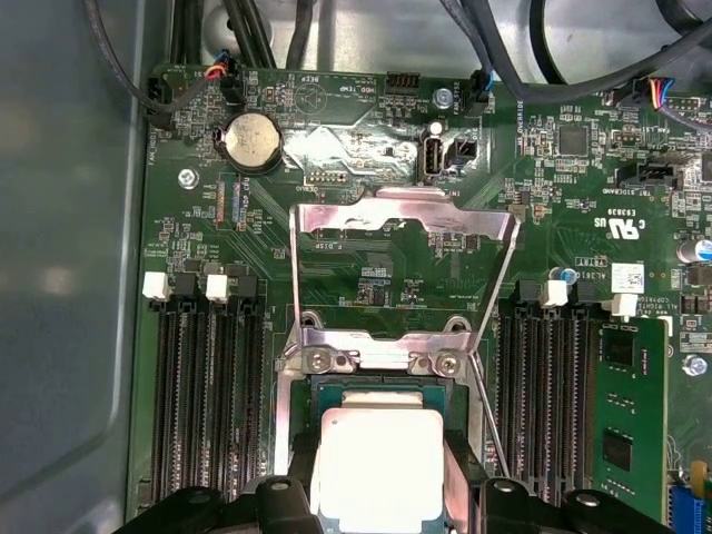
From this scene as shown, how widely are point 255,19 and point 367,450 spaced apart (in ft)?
0.563

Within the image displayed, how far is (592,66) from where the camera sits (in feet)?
0.611

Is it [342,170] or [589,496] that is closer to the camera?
[589,496]

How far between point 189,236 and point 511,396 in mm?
132

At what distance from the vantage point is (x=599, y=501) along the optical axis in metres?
0.099

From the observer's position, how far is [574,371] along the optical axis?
6.33 inches

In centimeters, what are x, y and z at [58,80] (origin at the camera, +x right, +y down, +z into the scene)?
(-7.9, -5.1, 11.6)

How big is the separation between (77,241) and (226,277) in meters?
0.044

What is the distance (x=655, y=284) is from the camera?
0.555 ft

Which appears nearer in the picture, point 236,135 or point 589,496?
point 589,496

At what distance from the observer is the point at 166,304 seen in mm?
150

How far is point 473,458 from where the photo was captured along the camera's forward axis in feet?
0.434

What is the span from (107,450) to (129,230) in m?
0.075

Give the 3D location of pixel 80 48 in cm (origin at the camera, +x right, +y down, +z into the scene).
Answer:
(-7.8, -6.4, 12.5)

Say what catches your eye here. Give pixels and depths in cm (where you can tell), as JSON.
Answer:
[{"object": "green card", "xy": [635, 399], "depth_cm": 14.2}, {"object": "cpu cover", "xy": [401, 216]}]

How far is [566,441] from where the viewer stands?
0.160 metres

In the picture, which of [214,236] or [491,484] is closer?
[491,484]

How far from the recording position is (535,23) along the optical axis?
0.179m
